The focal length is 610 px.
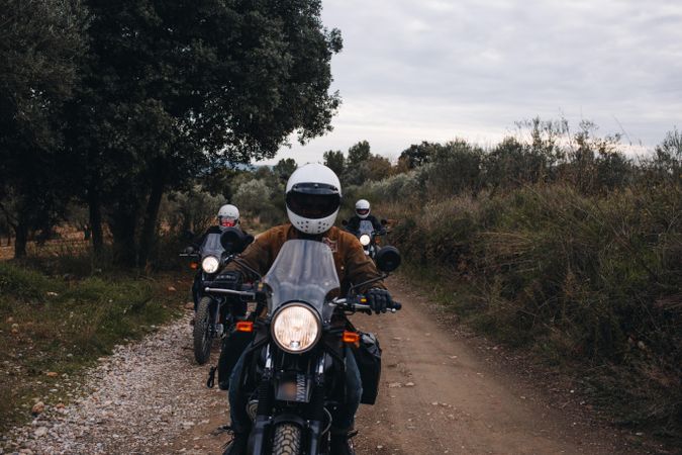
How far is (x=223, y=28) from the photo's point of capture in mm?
13500

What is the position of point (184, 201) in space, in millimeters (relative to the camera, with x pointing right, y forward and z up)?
(-7981, 30875, 1313)

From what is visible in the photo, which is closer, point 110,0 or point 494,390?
point 494,390

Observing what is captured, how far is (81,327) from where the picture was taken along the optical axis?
815 cm

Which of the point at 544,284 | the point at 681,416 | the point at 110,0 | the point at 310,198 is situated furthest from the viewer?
the point at 110,0

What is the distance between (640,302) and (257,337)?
15.9ft

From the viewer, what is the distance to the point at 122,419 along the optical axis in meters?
5.77

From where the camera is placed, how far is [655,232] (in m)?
7.07

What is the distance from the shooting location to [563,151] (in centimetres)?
1380

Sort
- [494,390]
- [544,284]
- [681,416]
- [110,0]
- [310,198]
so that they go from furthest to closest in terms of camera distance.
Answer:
[110,0] > [544,284] > [494,390] > [681,416] > [310,198]

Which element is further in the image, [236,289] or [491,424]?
[491,424]

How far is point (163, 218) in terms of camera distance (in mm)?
19266

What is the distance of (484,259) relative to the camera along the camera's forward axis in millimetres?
11133

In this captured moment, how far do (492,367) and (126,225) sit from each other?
11.7m

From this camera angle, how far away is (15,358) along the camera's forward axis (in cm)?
700

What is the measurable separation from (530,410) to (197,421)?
3388 millimetres

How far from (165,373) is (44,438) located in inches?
91.6

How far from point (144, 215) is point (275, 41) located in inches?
236

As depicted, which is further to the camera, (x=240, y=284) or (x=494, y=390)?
(x=494, y=390)

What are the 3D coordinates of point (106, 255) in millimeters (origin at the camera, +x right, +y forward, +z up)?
(-5127, 13250, -608)

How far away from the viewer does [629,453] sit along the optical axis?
5.18 m

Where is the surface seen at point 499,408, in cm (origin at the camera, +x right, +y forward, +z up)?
(165, 629, -188)

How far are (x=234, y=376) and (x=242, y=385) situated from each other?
112 mm
